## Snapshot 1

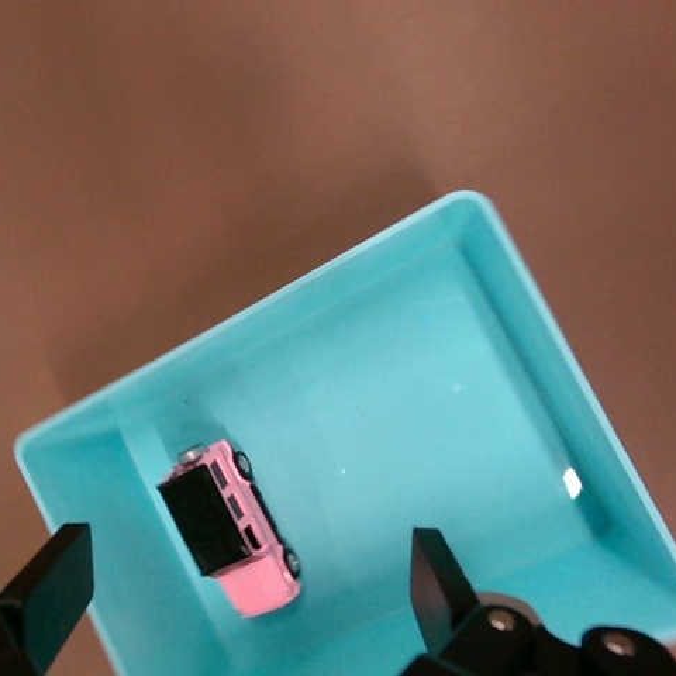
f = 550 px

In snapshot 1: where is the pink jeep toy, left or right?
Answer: left
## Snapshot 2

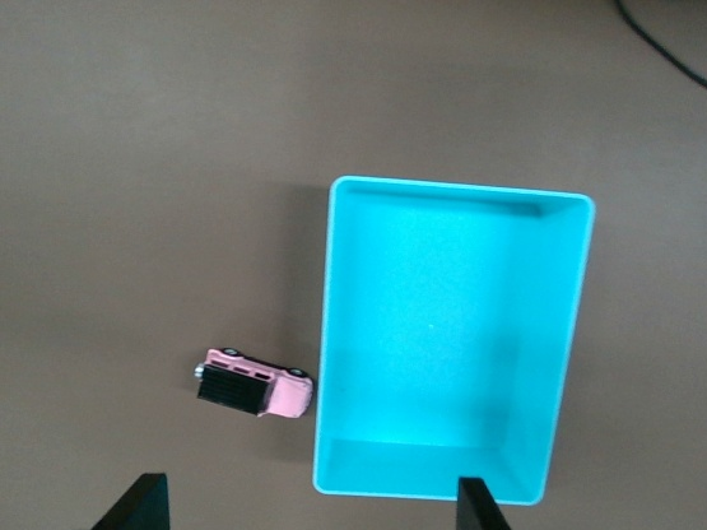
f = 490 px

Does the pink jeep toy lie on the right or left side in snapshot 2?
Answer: left
